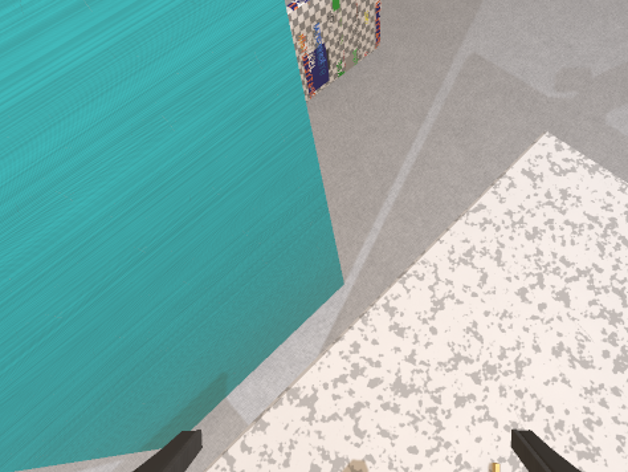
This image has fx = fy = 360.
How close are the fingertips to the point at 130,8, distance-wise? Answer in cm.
35.3 centimeters
